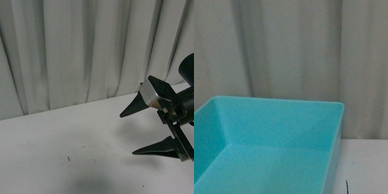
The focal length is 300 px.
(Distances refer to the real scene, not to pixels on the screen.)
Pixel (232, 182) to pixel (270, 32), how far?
255 mm

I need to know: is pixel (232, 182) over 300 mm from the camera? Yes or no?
yes

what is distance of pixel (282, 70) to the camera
550 mm

